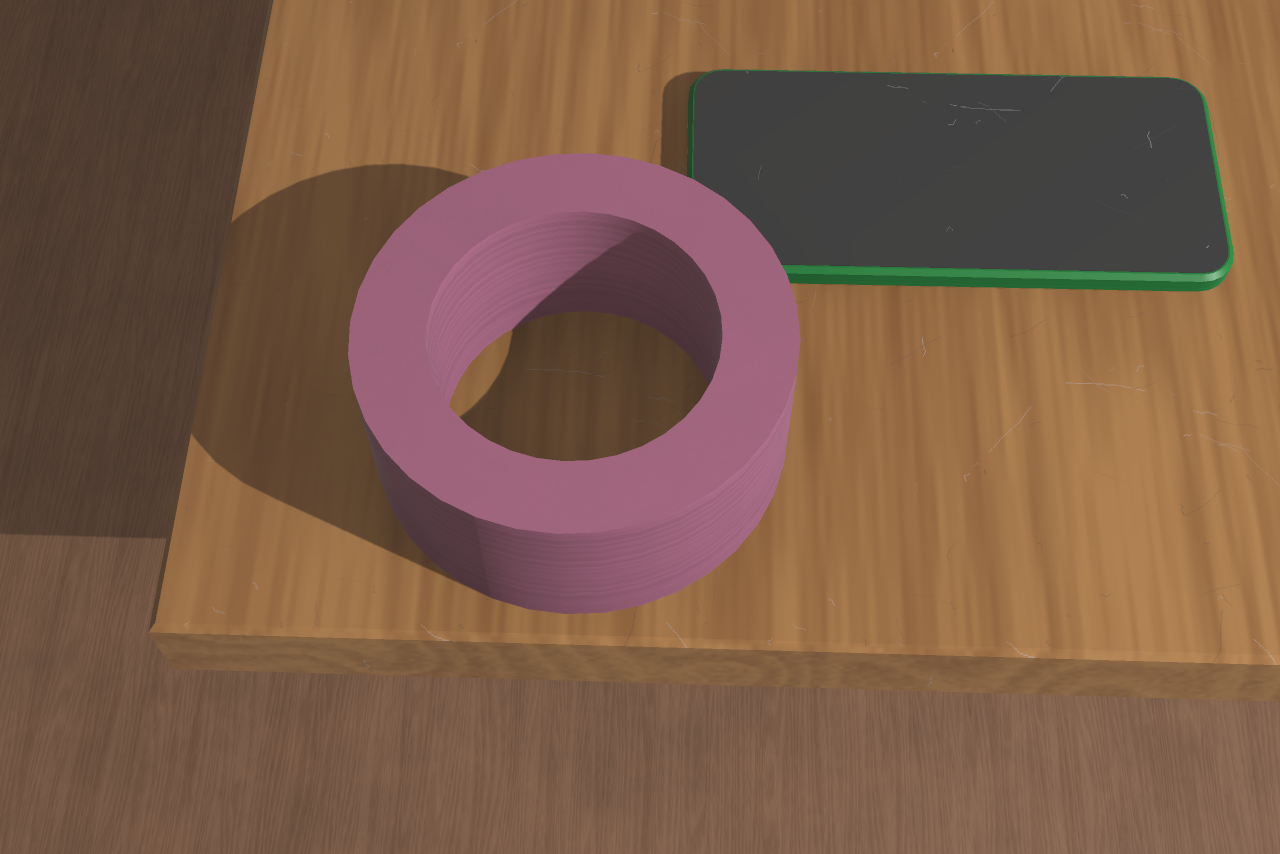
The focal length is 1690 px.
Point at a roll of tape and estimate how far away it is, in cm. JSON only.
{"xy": [558, 264], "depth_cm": 47.2}
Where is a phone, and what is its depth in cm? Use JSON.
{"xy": [968, 177], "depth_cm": 50.6}
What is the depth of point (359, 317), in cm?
43.5
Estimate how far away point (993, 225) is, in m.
0.497
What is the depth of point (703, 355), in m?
0.473
